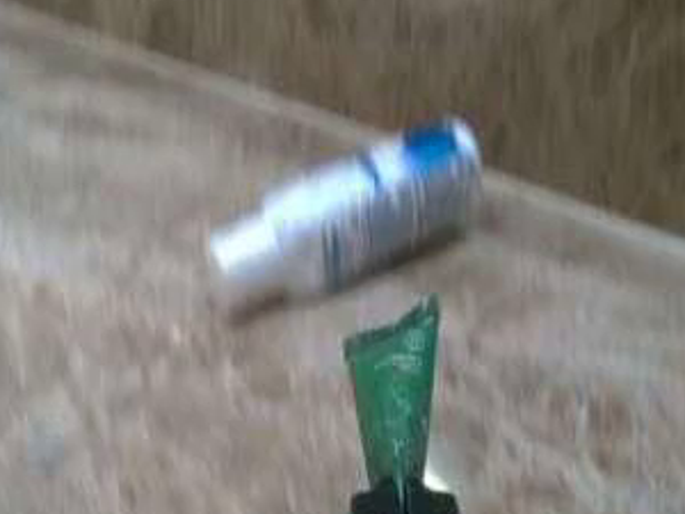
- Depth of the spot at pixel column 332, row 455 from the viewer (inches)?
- ~11.0 in
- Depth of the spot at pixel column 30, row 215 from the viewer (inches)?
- ~15.4 in
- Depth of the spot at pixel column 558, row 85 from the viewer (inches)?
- ~15.5 in
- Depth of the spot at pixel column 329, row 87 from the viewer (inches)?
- ~18.4 in
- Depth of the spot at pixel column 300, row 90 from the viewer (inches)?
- ~18.9 in
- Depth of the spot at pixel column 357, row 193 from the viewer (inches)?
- ~13.4 in
